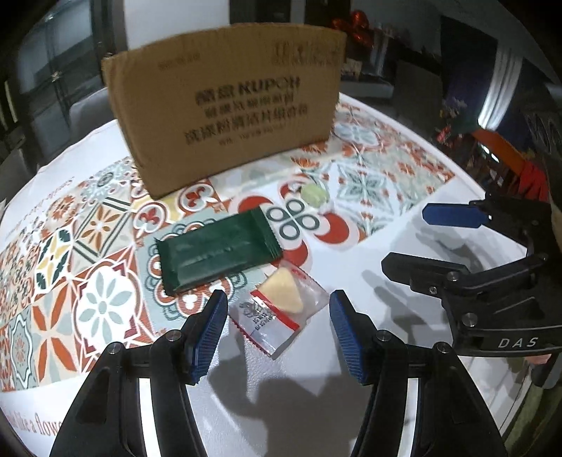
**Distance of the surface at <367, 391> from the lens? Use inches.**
4.1 inches

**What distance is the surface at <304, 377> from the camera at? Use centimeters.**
11.3 centimeters

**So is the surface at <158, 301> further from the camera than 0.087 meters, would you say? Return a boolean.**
True

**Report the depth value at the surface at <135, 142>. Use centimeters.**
13.7 centimeters

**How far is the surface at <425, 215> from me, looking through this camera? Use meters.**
0.152 meters

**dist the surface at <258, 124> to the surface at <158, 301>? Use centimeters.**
18.3 centimeters

